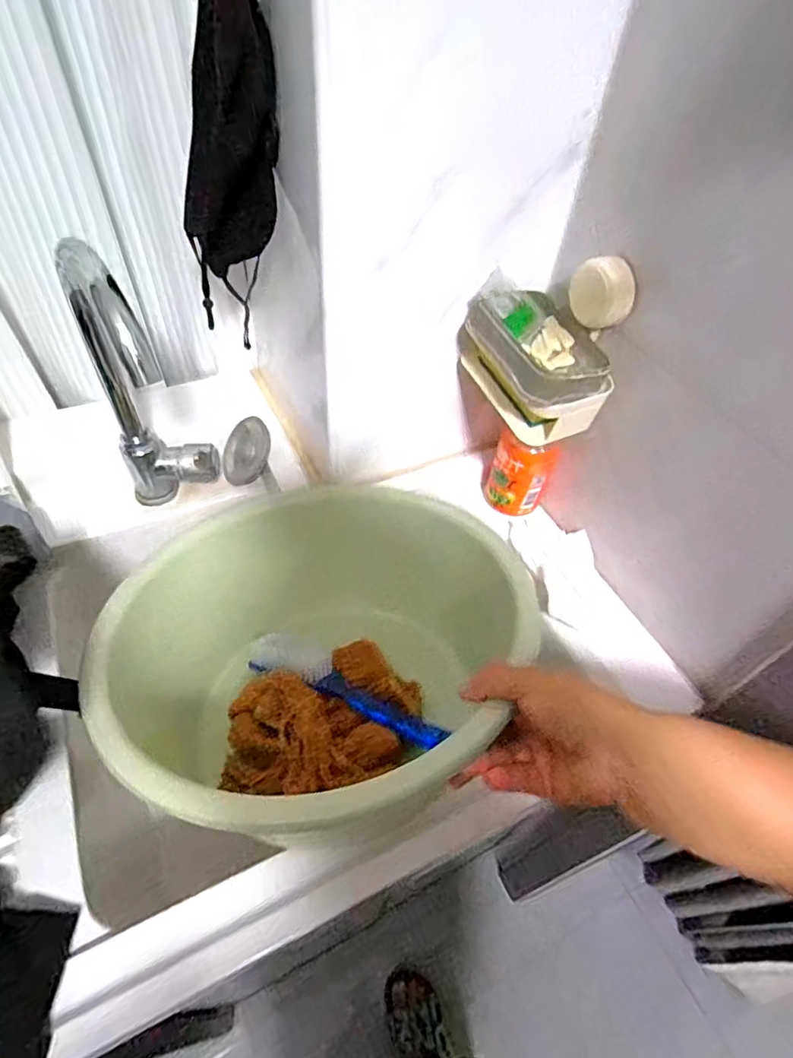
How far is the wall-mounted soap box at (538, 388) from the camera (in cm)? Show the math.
Endpoints: (477, 294), (584, 432)
Actual span ≈ 16.2 cm
Span in pixels = sqrt((584 - 477)^2 + (432 - 294)^2) = 175 px
Focal length ≈ 560 px
Distance = focal length * actual span / span in pixels = 560 * 16.2 / 175 = 51.8 cm
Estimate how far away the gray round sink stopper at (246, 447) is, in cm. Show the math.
Endpoints: (252, 416), (240, 486)
Actual span ≈ 8.7 cm
Span in pixels = sqrt((252 - 240)^2 + (486 - 416)^2) = 71 px
Distance = focal length * actual span / span in pixels = 560 * 8.7 / 71 = 68.6 cm
